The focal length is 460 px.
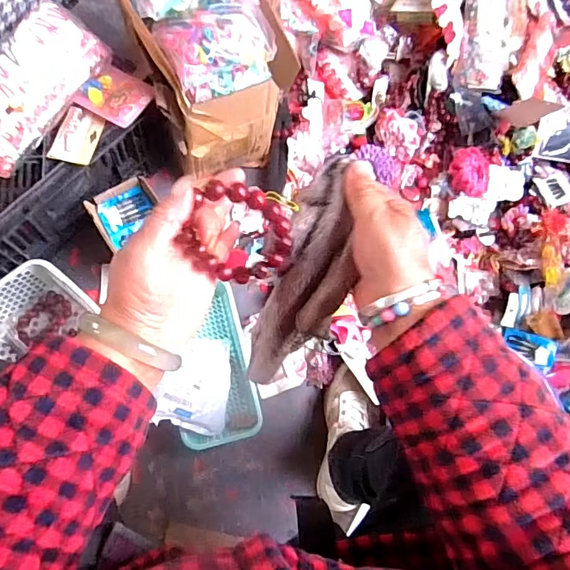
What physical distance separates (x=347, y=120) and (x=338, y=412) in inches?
21.91

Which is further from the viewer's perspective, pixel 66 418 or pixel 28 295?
pixel 28 295

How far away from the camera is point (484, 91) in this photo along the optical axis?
3.006 feet

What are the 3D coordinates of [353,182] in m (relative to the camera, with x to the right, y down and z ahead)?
(0.050, -0.076, 0.350)

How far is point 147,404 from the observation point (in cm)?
30.4

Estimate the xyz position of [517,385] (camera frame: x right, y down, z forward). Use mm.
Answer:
(148, 64, 296)

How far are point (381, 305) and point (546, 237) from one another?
0.685m

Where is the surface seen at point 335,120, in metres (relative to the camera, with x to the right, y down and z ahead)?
(0.096, -0.317, 0.911)

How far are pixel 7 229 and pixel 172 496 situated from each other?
0.476 m

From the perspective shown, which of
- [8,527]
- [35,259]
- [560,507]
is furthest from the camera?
[35,259]

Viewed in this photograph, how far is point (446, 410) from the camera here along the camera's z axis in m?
0.295

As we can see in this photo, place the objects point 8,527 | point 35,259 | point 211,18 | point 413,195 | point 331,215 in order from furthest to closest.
point 413,195 → point 35,259 → point 211,18 → point 331,215 → point 8,527

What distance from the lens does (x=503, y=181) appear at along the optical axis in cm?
94.0

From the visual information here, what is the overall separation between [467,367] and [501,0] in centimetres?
97.1

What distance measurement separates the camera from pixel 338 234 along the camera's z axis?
35.2 cm

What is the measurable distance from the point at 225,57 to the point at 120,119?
168mm

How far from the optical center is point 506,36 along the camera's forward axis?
953mm

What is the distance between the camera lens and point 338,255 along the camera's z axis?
0.355 metres

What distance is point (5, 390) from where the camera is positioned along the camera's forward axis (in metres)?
0.273

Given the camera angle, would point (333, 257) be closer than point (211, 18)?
Yes

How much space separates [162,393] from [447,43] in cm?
83.2

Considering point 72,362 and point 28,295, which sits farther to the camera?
point 28,295

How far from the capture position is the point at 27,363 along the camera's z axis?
0.279m
